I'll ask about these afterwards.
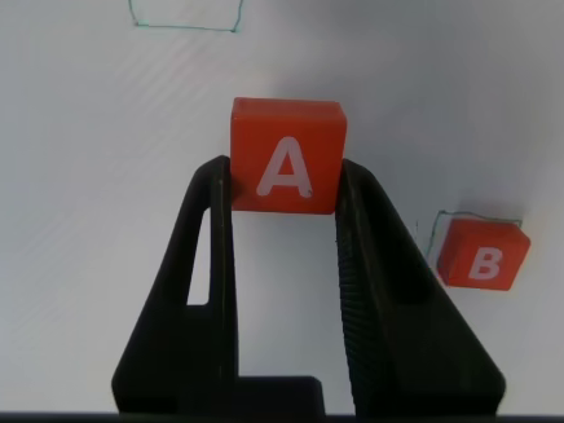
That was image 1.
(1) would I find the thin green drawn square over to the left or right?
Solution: left
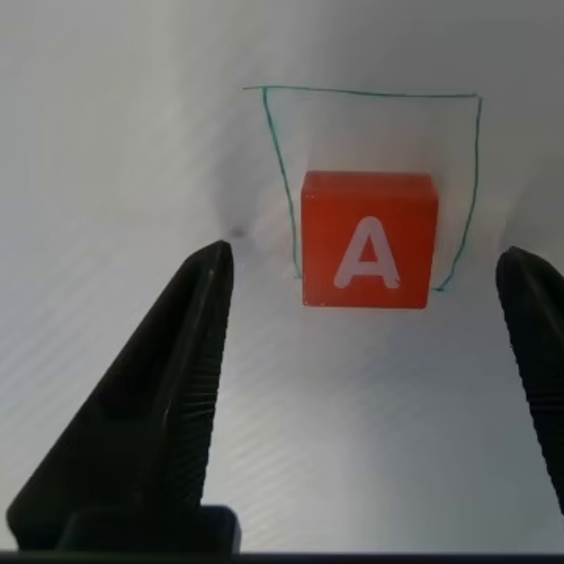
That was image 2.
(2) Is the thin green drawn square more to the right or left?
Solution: right
